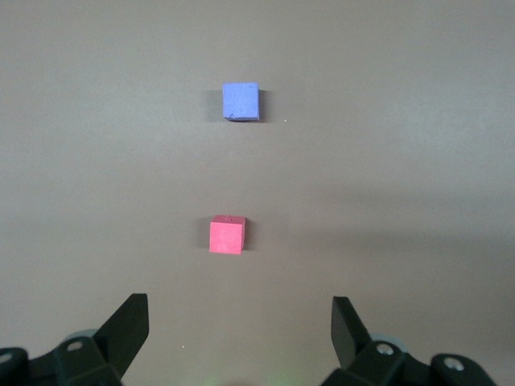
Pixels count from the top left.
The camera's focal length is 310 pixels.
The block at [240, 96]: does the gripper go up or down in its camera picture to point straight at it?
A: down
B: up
B
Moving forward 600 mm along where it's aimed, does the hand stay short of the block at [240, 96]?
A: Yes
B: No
B
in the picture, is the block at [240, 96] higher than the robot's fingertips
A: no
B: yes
B
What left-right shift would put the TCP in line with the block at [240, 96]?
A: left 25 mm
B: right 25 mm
A
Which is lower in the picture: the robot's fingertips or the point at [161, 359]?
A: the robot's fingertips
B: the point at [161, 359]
B
